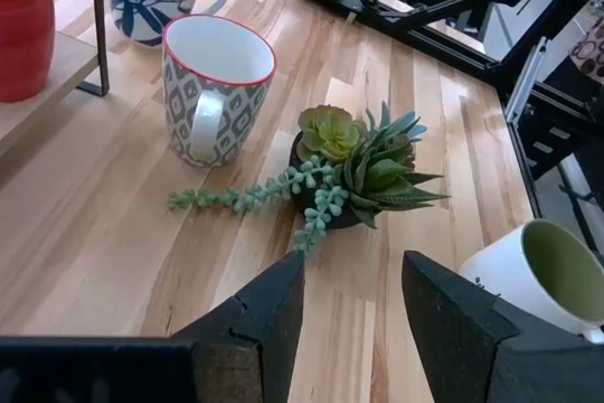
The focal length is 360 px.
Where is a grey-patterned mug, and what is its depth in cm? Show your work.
Location: (214, 87)
Edges: (164, 90), (266, 90)
Size in the image = 266 - 164 = 102 px
Physical size: about 7.6 cm
Distance from the camera = focal length * physical size / size in the image = 360 * 7.6 / 102 = 26.8 cm
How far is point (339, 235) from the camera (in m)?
0.345
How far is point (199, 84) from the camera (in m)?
0.250
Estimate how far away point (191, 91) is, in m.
0.255
